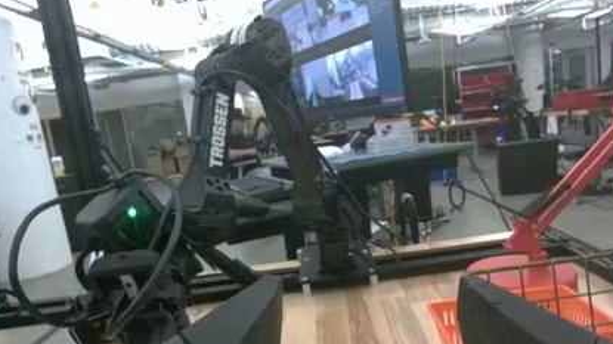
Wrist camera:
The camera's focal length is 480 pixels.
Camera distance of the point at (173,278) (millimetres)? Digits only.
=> 454
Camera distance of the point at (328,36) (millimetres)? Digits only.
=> 1333
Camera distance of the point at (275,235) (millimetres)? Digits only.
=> 1167
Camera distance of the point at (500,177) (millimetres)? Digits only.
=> 4422
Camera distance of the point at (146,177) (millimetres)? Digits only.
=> 525
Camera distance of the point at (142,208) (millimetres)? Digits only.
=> 486
